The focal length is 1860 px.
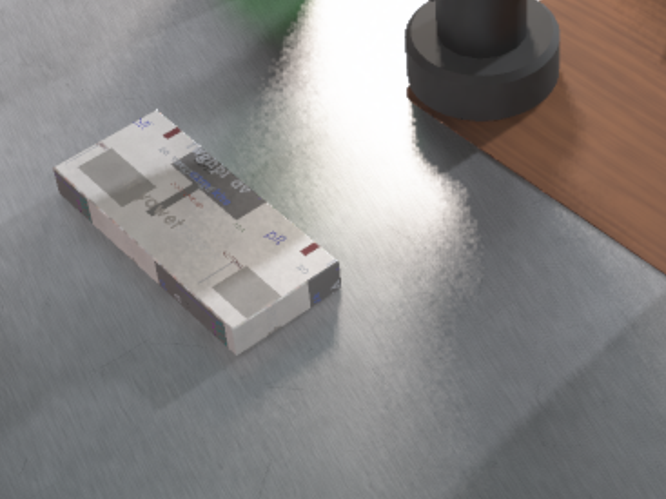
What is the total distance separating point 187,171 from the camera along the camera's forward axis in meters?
1.036

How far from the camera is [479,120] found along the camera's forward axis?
107.1 centimetres

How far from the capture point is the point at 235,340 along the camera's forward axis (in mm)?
958

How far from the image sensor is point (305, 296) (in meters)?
0.978

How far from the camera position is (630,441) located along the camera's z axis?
90.9 cm

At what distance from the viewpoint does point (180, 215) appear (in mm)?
1012
